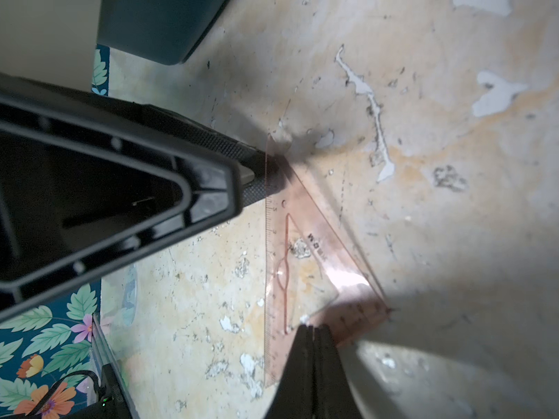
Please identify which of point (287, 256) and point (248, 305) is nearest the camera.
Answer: It's point (287, 256).
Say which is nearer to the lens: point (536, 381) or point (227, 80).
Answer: Point (536, 381) is in front.
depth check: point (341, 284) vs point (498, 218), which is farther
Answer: Point (341, 284) is farther.
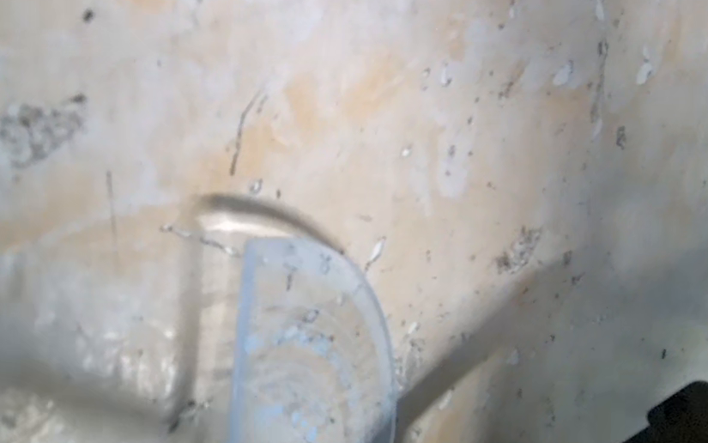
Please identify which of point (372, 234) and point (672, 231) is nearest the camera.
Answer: It's point (372, 234).
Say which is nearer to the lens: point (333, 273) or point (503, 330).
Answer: Point (333, 273) is in front.
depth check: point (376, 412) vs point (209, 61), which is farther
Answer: Point (376, 412) is farther.
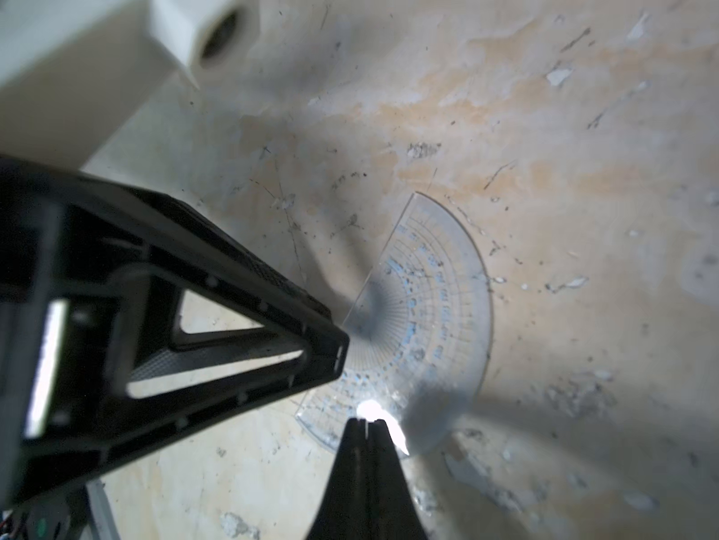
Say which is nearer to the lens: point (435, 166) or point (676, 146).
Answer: Point (676, 146) is in front.
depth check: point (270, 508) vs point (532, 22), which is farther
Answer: Point (270, 508) is farther.
